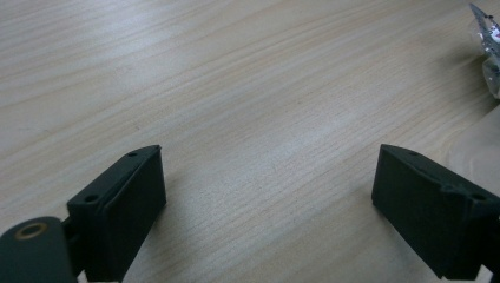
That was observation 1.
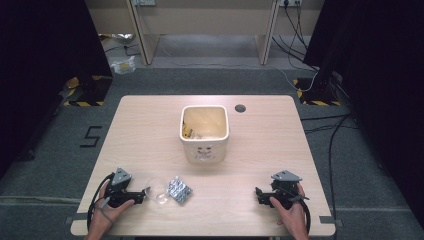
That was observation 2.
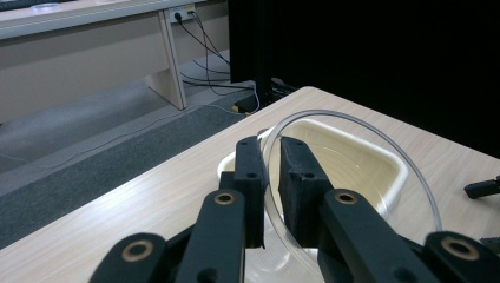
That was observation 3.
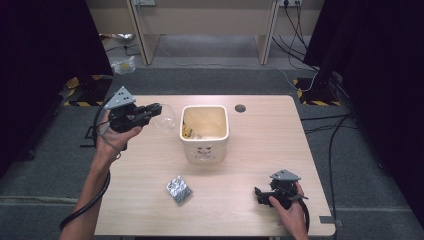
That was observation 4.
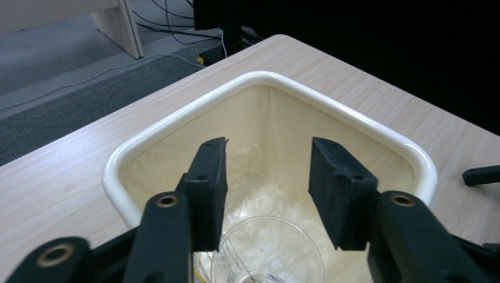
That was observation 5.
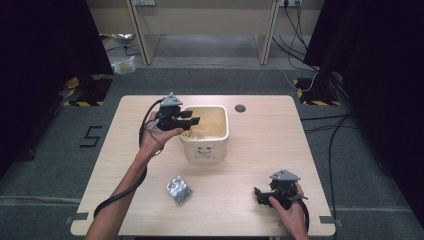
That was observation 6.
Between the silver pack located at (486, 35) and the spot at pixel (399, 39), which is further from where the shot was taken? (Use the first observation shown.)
the spot at pixel (399, 39)
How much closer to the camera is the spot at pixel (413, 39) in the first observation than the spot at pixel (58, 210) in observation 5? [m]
0.132 m
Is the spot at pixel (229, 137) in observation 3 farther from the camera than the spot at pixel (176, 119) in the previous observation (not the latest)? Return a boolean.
true
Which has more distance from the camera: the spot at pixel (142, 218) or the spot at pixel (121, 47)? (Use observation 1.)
the spot at pixel (121, 47)
